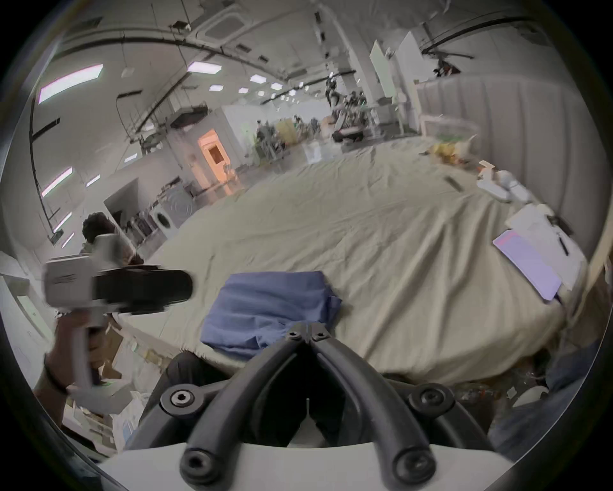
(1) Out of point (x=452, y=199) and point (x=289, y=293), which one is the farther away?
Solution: Point (x=452, y=199).
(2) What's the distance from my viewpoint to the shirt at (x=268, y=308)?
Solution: 0.277 m.
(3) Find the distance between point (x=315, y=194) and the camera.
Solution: 0.619 m.
